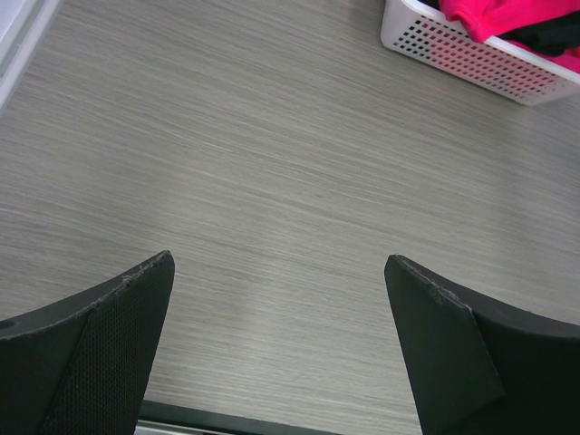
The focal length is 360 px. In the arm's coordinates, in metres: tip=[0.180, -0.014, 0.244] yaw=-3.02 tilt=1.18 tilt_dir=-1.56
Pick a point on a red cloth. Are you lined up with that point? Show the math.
Red cloth: at (486, 18)
Going straight down, the gripper lands at: (226, 299)
Error right in the picture ≈ 0.275 m
Error up in the picture ≈ 0.317 m
Picture right, in the arm's axes = (cos(yaw), sin(yaw)) = (cos(-3.02), sin(-3.02)) = (-0.993, -0.121)
Picture up, in the arm's axes = (-sin(yaw), cos(yaw)) = (0.121, -0.993)
Move = error right × picture right + error up × picture up = 0.275 × (-0.993, -0.121) + 0.317 × (0.121, -0.993) = (-0.235, -0.348) m
Goal = tip + move = (0.180, -0.014) + (-0.235, -0.348) = (-0.055, -0.362) m
Length of the move = √((-0.235)² + (-0.348)²) = 0.420 m
Lined up (within 0.02 m)? 0.420 ≥ 0.02, so no
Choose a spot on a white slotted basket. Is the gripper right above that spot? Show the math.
White slotted basket: at (415, 31)
Going straight down, the gripper lands at: (226, 299)
Error right in the picture ≈ 0.212 m
Error up in the picture ≈ 0.326 m
Picture right, in the arm's axes = (cos(yaw), sin(yaw)) = (cos(-3.02), sin(-3.02)) = (-0.993, -0.121)
Picture up, in the arm's axes = (-sin(yaw), cos(yaw)) = (0.121, -0.993)
Move = error right × picture right + error up × picture up = 0.212 × (-0.993, -0.121) + 0.326 × (0.121, -0.993) = (-0.171, -0.349) m
Goal = tip + move = (0.180, -0.014) + (-0.171, -0.349) = (0.009, -0.363) m
Length of the move = √((-0.171)² + (-0.349)²) = 0.389 m
Lined up (within 0.02 m)? 0.389 ≥ 0.02, so no
